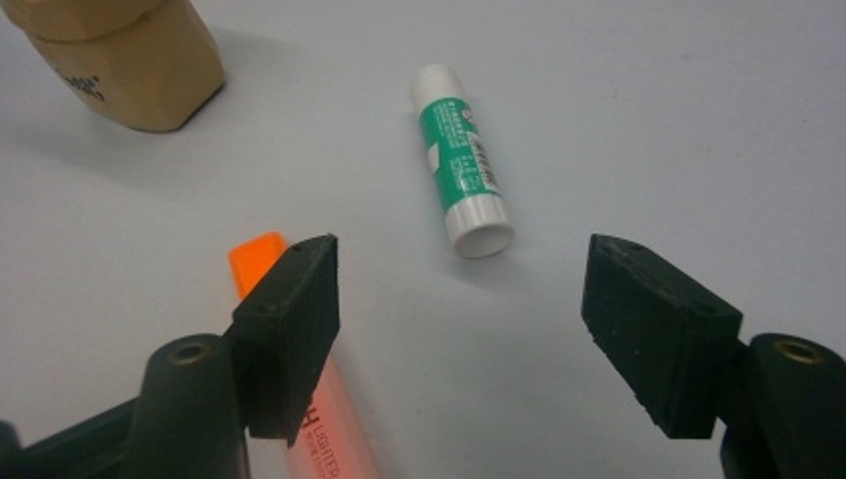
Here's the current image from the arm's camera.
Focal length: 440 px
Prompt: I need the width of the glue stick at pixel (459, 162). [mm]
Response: 23 mm wide.

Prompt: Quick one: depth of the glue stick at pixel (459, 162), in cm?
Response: About 17.6 cm.

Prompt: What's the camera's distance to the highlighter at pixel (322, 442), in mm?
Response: I'd say 134 mm.

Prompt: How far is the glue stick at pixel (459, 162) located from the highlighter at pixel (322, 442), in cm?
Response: Roughly 11.3 cm.

